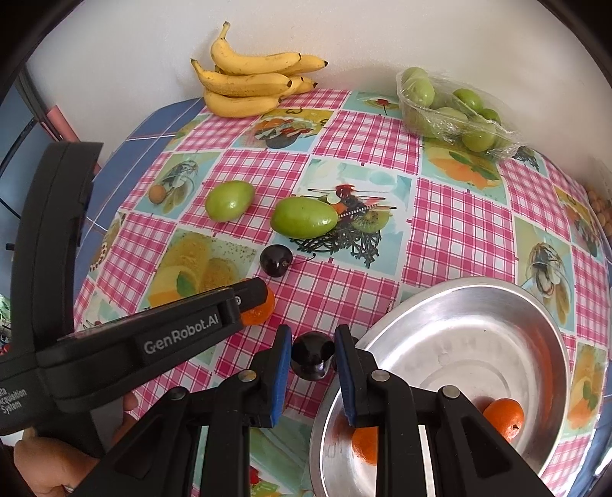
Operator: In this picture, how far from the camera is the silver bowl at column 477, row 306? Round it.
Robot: Approximately 0.15 meters.
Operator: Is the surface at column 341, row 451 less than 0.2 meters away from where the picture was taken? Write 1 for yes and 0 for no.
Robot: 1
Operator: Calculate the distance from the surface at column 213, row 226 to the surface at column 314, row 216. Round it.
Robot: Approximately 0.12 meters.
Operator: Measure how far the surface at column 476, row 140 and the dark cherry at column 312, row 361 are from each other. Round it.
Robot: Approximately 0.31 meters.
